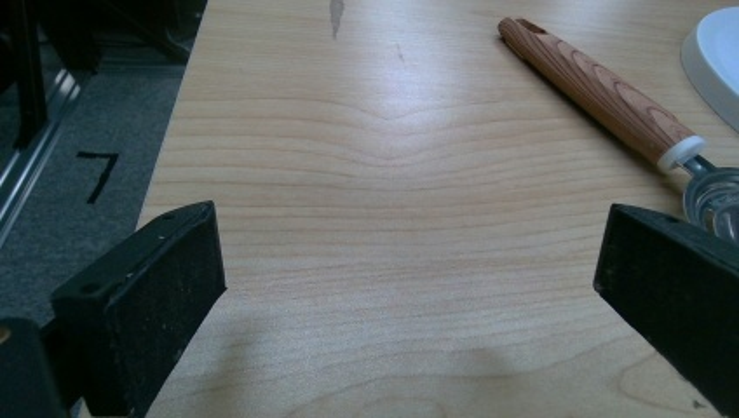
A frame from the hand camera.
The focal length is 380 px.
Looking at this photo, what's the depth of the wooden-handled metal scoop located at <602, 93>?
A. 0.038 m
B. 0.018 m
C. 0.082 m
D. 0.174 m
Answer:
D
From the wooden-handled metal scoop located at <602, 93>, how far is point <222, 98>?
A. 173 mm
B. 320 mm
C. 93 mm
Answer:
A
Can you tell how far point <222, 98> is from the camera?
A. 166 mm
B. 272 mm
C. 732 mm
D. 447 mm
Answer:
A
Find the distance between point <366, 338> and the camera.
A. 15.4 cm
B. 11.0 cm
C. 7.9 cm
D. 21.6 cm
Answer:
B
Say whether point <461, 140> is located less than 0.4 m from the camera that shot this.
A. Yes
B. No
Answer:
A
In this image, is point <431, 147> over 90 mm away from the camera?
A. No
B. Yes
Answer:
B
